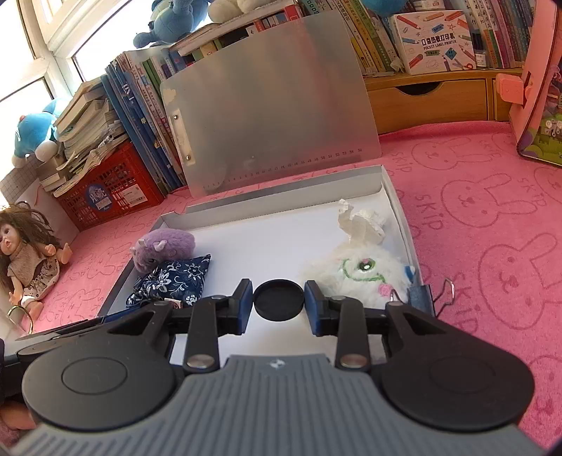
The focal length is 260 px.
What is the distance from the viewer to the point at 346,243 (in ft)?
0.603

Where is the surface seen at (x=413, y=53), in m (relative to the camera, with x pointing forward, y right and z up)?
(0.273, 0.191, 0.238)

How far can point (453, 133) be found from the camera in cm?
29.8

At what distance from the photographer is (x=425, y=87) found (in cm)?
30.0

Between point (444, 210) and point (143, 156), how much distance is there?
1.577 ft

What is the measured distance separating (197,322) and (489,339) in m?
0.174

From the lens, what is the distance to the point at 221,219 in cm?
32.4

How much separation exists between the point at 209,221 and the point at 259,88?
7.95 inches

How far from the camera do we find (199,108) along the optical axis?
37.4 centimetres

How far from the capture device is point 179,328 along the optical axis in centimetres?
8.6

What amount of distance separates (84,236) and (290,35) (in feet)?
2.126

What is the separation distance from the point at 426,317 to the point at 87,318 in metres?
0.393

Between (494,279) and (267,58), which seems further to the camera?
(267,58)

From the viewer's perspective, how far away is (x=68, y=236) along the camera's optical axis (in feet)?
1.829

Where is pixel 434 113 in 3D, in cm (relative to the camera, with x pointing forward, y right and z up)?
(31.0, 22.9, 16.1)

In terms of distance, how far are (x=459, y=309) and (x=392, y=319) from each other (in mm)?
113

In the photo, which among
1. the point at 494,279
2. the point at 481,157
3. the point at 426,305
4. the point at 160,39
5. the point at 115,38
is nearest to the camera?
the point at 426,305

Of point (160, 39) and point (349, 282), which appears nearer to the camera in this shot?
point (349, 282)

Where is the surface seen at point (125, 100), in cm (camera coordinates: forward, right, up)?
(37.2, -27.2, 22.0)

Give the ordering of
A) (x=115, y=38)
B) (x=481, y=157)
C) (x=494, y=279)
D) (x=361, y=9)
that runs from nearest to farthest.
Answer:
(x=494, y=279), (x=481, y=157), (x=361, y=9), (x=115, y=38)

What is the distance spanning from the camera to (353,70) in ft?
0.948

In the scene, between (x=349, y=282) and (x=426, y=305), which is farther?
(x=349, y=282)

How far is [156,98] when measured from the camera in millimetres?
385
